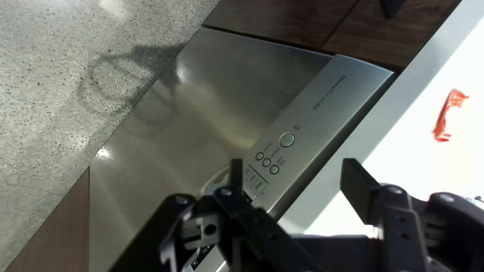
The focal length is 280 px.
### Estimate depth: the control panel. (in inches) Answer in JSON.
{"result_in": 14.3}

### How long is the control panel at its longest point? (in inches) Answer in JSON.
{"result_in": 9.1}

